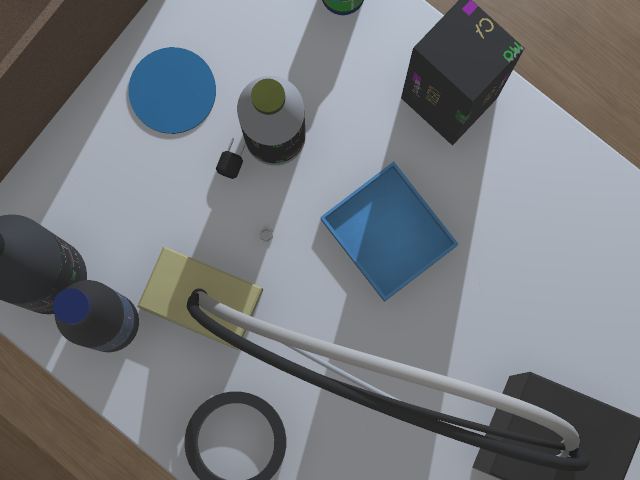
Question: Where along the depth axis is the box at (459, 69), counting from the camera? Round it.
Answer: 1.3 m

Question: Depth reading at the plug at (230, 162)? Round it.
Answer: 1.5 m

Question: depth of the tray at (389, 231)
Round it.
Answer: 1.5 m

